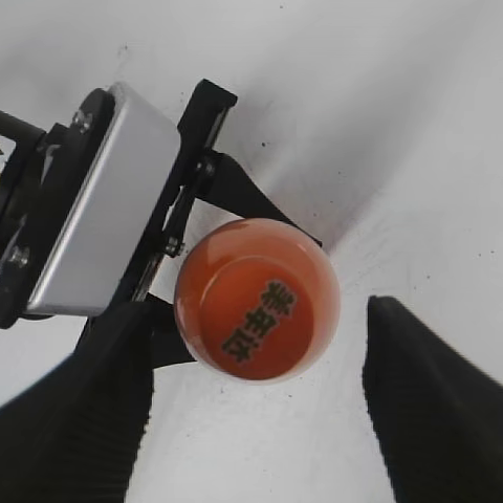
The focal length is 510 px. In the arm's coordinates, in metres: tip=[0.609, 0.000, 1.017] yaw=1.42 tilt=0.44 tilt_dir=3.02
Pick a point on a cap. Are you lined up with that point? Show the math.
Cap: at (258, 314)
Where the gripper would land: (259, 325)
Gap right in the image: about 0.000 m
Gap up in the image: about 0.003 m
Image right, in the arm's axes = (cos(yaw), sin(yaw)) = (cos(1.42), sin(1.42)) = (0.150, 0.989)
Image up, in the arm's axes = (-sin(yaw), cos(yaw)) = (-0.989, 0.150)
Move = gap right * image right + gap up * image up = 0.000 * (0.150, 0.989) + 0.003 * (-0.989, 0.150) = (-0.003, 0.000) m
Goal = tip + move = (0.609, 0.000) + (-0.003, 0.000) = (0.606, 0.000) m
Distance to move = sqrt((-0.003)^2 + 0.000^2) = 0.003 m
Lined up (within 0.02 m)? 0.003 < 0.02, so yes
